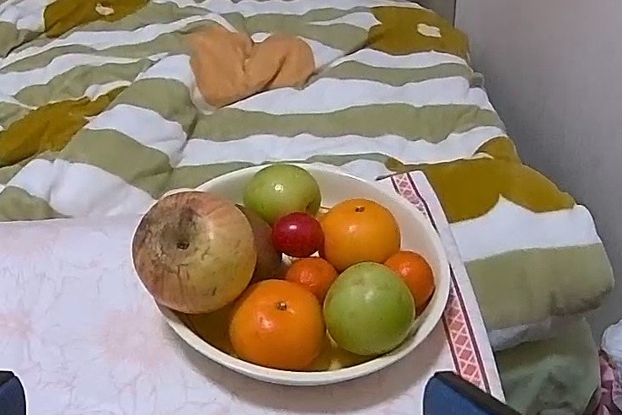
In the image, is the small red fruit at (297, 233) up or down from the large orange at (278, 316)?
Up.
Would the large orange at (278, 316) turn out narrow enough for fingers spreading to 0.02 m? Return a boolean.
False
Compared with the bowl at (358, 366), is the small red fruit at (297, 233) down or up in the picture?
Up.
